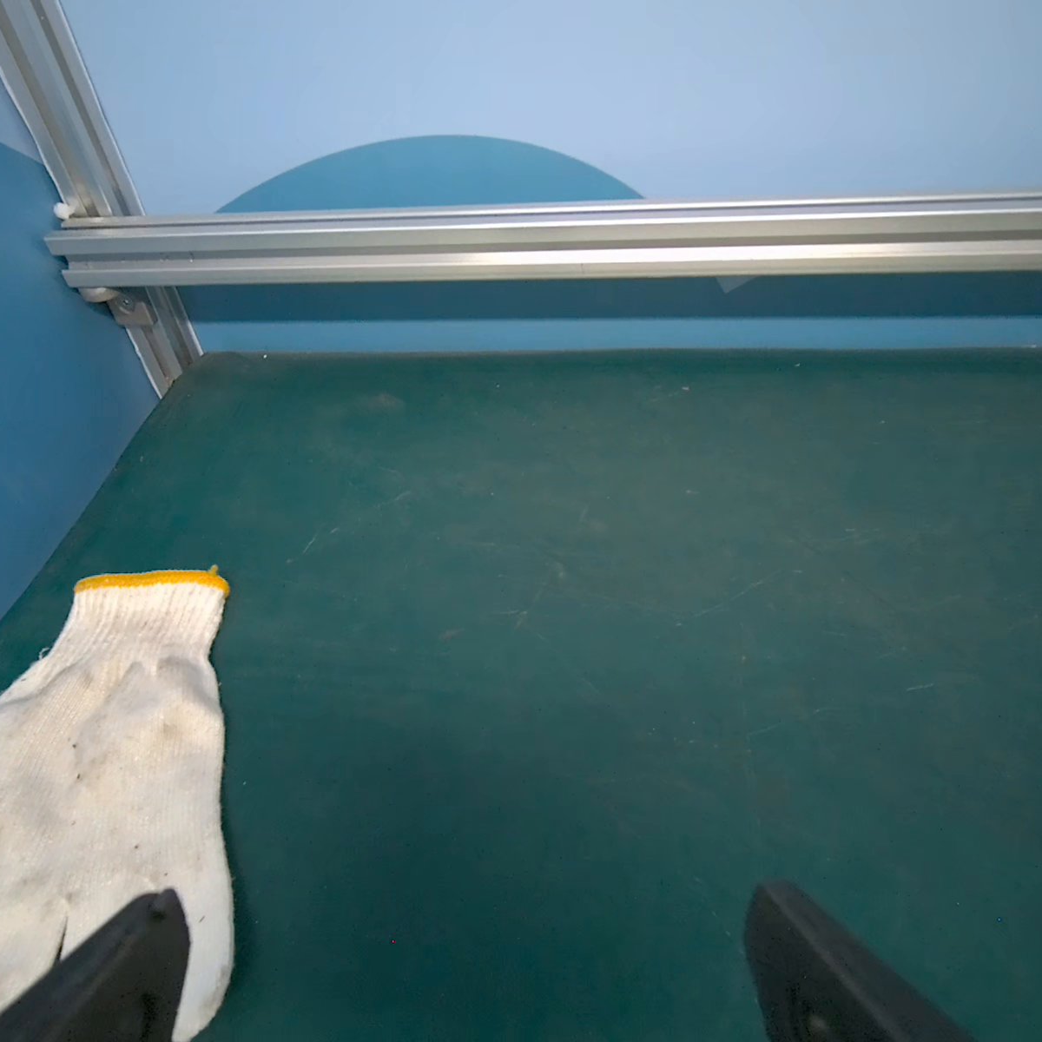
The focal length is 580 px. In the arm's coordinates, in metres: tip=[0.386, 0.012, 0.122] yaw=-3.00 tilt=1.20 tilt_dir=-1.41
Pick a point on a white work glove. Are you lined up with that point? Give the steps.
White work glove: pixel (80, 778)
Where the gripper would land if lowered straight down: (492, 988)
Offset right in the picture ≈ -0.151 m
Offset up in the picture ≈ 0.061 m
Picture right, in the arm's axes = (cos(yaw), sin(yaw)) = (cos(-3.00), sin(-3.00)) = (-0.990, -0.141)
Picture up, in the arm's axes = (-sin(yaw), cos(yaw)) = (0.141, -0.990)
Move = offset right × picture right + offset up × picture up = -0.151 × (-0.990, -0.141) + 0.061 × (0.141, -0.990) = (0.158, -0.039) m
Goal = tip + move = (0.386, 0.012) + (0.158, -0.039) = (0.544, -0.027) m
Distance to move = √(0.158² + (-0.039)²) = 0.163 m
Lined up (within 0.02 m)? 0.163 ≥ 0.02, so no
